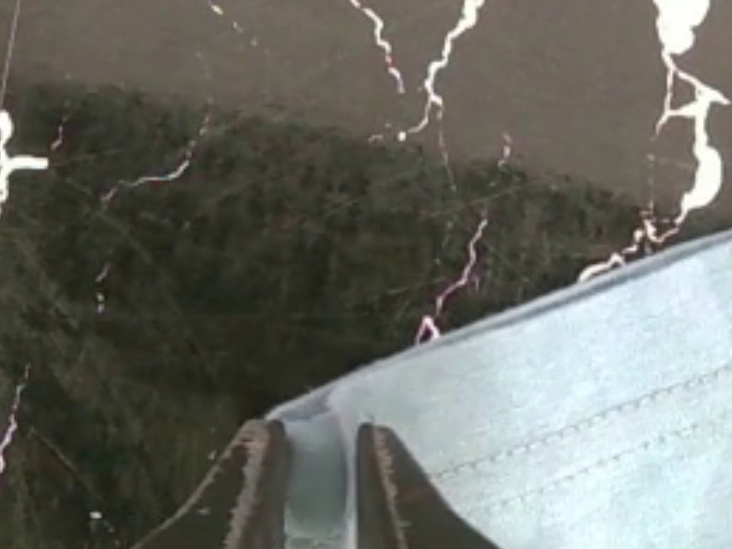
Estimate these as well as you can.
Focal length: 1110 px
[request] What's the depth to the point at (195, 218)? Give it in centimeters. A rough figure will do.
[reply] roughly 15 centimeters
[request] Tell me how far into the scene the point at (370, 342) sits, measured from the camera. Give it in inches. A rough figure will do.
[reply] roughly 6 inches
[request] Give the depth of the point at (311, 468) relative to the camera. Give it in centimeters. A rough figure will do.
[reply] roughly 15 centimeters
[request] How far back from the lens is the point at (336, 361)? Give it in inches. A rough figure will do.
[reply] roughly 6 inches
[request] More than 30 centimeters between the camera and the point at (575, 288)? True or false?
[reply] false
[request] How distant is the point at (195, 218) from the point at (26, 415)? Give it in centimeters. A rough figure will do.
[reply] roughly 4 centimeters
